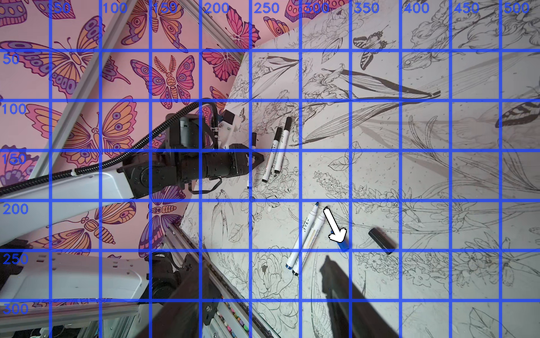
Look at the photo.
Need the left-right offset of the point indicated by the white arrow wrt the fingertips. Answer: My estimate is 124mm right.
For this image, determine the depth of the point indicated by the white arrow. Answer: Approximately 303mm.
